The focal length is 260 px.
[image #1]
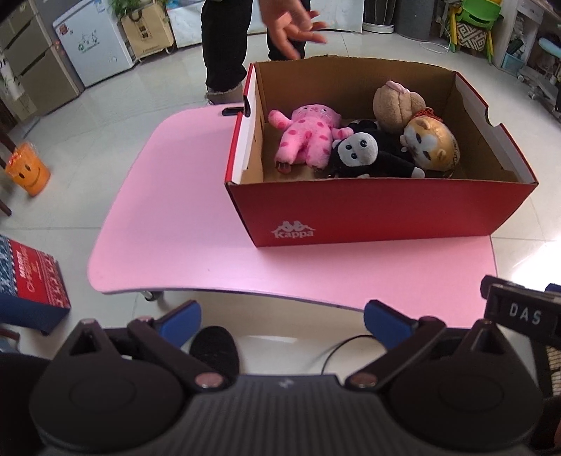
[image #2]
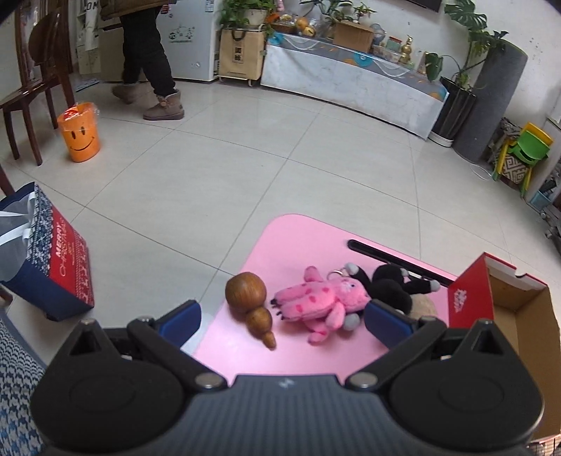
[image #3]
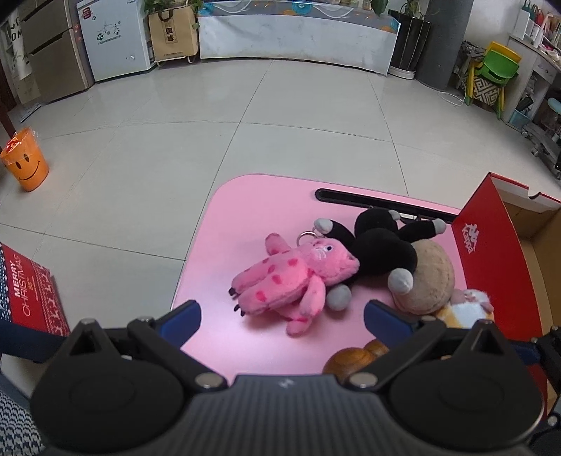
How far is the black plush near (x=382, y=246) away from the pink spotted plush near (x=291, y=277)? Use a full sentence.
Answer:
Measured in 3D, the distance from the black plush near (x=382, y=246) to the pink spotted plush near (x=291, y=277) is 10.3 cm.
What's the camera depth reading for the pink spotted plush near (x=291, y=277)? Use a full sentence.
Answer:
The photo places the pink spotted plush near (x=291, y=277) at a depth of 25.0 cm.
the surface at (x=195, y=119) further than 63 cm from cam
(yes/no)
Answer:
yes
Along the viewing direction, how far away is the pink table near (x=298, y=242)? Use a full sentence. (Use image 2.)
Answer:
The distance between the lens and the pink table near (x=298, y=242) is 46.7 cm.
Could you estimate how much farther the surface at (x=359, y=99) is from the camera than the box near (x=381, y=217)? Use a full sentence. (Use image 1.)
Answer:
Compared with the box near (x=381, y=217), the surface at (x=359, y=99) is farther from the lens by 10.5 cm.
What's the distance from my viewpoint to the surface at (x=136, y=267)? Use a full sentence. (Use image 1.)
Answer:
Looking through the camera, the surface at (x=136, y=267) is about 30.8 cm away.
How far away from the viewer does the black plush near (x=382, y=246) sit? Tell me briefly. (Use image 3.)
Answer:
The depth of the black plush near (x=382, y=246) is 26.5 cm.
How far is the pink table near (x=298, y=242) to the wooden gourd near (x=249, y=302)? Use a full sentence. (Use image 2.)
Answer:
As the crow flies, the pink table near (x=298, y=242) to the wooden gourd near (x=249, y=302) is 16.1 cm.
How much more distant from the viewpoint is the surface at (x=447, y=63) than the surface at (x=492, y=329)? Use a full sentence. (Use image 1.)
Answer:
Along the depth axis, the surface at (x=447, y=63) lies beyond the surface at (x=492, y=329) by 97.5 cm.
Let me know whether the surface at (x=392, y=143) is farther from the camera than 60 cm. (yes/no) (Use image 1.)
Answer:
no
